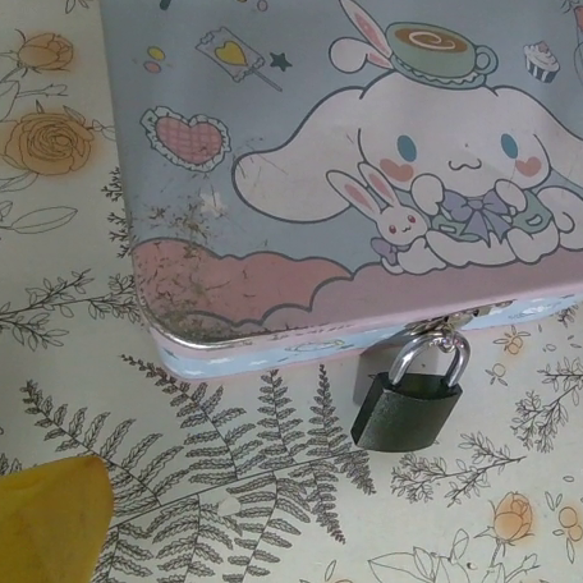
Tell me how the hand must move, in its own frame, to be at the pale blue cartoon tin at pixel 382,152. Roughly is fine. Right: 1 centimeter / up: 5 centimeters / forward: 7 centimeters
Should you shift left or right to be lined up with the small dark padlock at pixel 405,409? Right
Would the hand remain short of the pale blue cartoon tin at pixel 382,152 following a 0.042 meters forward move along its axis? Yes
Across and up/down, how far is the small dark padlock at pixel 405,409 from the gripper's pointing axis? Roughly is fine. Right: 2 centimeters / down: 3 centimeters
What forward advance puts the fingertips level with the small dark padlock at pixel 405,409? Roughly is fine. Roughly 6 centimeters
